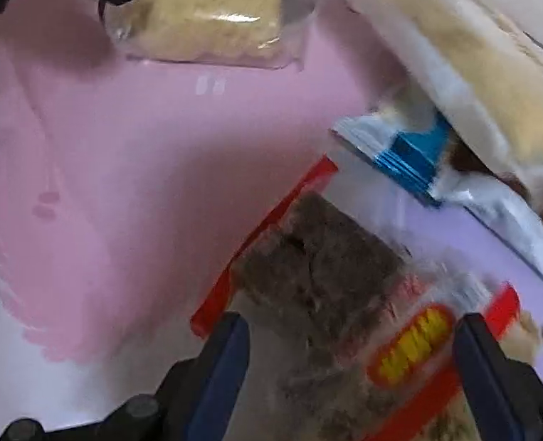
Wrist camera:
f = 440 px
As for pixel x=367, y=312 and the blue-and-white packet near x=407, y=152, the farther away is the blue-and-white packet near x=407, y=152.
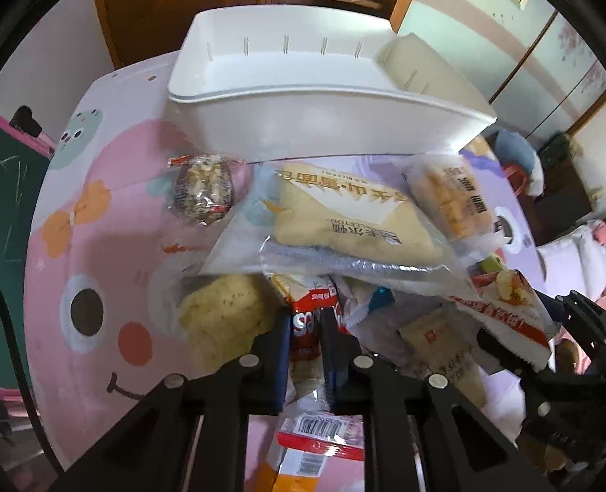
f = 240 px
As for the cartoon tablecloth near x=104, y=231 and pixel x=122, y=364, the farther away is the cartoon tablecloth near x=104, y=231.
